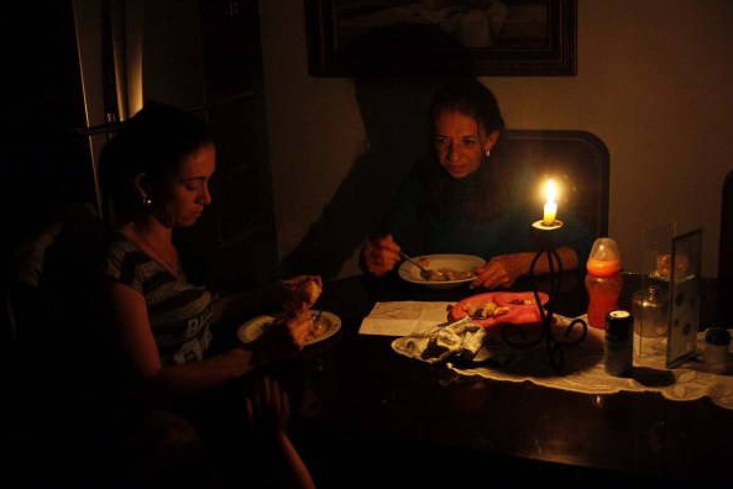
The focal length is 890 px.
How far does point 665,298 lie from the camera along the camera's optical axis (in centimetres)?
192

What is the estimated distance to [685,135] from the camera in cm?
315

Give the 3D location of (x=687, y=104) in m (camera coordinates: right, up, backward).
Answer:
(1.13, 0.49, -3.12)

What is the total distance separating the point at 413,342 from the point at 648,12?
1.75 metres

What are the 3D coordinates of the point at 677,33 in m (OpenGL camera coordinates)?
(1.08, 0.73, -3.06)

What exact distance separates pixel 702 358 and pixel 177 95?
195 centimetres

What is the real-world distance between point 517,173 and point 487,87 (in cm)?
70

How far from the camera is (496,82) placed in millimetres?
3351

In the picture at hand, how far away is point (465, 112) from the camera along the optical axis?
2.64 m

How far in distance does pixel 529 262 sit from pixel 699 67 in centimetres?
122

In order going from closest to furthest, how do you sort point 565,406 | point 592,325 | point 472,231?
point 565,406, point 592,325, point 472,231

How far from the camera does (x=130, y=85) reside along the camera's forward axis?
8.79ft

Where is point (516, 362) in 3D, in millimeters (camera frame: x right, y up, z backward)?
(311, -246, -1845)

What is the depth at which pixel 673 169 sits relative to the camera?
320 centimetres

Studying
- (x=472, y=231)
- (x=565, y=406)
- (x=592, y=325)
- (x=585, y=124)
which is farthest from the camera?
(x=585, y=124)

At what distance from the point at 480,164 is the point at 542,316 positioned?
1010 mm

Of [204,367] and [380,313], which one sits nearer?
[204,367]

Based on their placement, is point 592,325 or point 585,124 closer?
point 592,325

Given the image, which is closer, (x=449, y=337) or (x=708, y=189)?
(x=449, y=337)

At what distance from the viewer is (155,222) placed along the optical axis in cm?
198

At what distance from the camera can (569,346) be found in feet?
6.24

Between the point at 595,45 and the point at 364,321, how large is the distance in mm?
1616

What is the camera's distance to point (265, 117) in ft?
12.3
